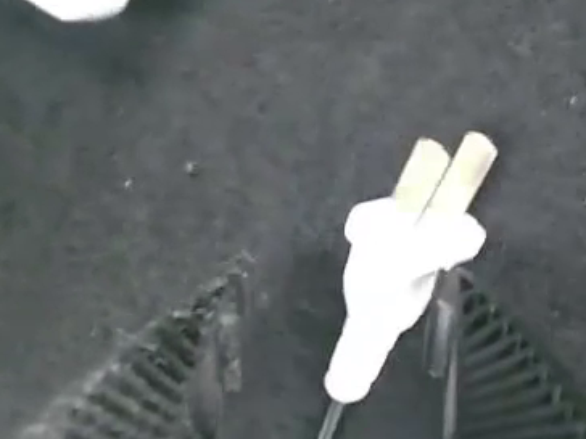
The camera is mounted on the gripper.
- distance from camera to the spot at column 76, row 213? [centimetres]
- 12.7 cm
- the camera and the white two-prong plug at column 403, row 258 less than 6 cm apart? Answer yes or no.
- no
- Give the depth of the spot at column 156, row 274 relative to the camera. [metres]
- 0.131 m
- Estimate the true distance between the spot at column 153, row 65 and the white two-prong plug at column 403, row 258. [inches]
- 2.0 in
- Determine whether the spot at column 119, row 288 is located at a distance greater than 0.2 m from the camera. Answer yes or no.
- no
